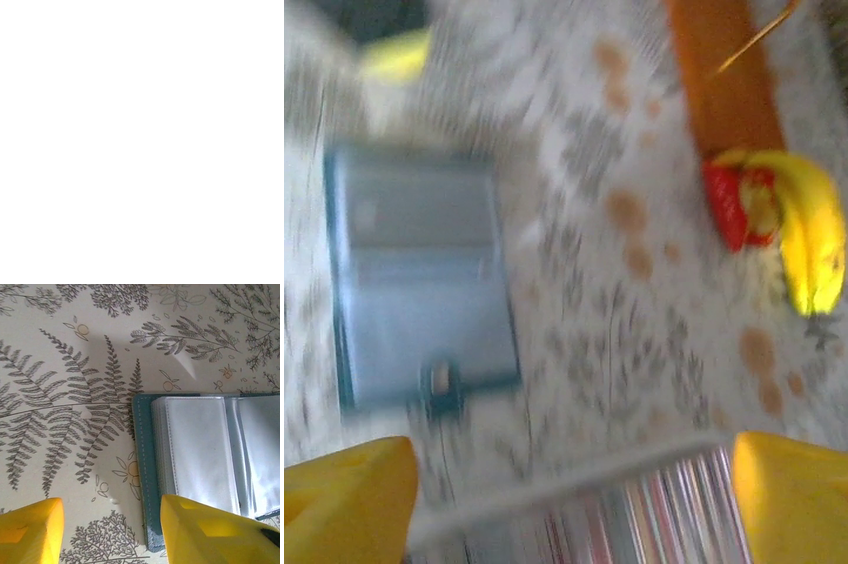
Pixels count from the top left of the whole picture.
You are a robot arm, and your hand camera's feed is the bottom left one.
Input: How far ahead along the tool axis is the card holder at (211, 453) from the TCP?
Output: 6.6 centimeters.
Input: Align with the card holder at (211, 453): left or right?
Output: Right.
